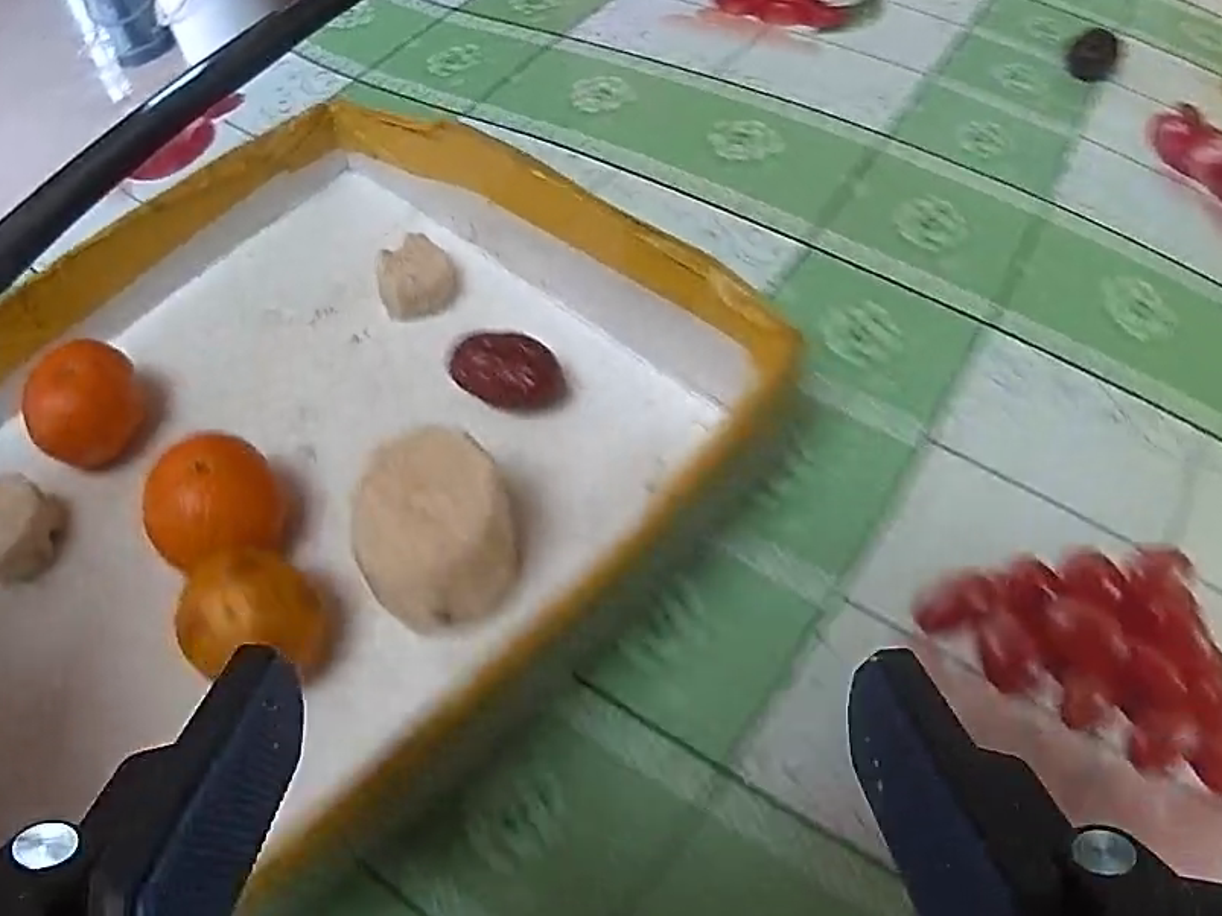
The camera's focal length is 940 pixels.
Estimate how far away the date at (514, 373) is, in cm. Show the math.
Actual size ≈ 3.3 cm
Edge pixels: (450, 352), (572, 392)
Size in the image = sqrt((572 - 450)^2 + (392 - 352)^2) = 128 px
Depth = focal length * actual size / size in the image = 940 * 3.3 / 128 = 24.2 cm
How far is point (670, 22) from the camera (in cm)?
34.6
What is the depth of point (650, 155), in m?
0.294
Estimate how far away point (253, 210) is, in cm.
28.6
